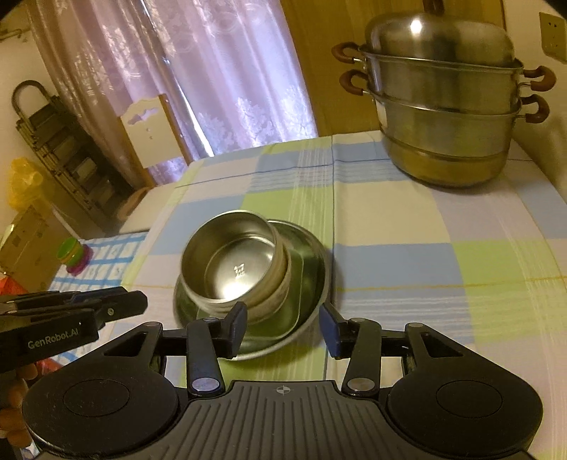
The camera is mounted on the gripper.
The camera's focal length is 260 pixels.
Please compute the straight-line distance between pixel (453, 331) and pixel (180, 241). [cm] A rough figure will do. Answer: Between pixel (453, 331) and pixel (180, 241), the distance is 47 cm.
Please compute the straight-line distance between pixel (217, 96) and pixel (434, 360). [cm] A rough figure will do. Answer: Between pixel (217, 96) and pixel (434, 360), the distance is 167 cm.
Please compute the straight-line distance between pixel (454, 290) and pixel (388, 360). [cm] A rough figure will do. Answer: Between pixel (454, 290) and pixel (388, 360), the distance is 13 cm.
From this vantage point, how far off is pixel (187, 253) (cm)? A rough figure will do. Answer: The depth of pixel (187, 253) is 30 cm.
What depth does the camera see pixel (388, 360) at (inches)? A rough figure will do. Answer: Along the camera's viewing axis, pixel (388, 360) is 9 in out.
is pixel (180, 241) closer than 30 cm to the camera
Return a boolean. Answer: false
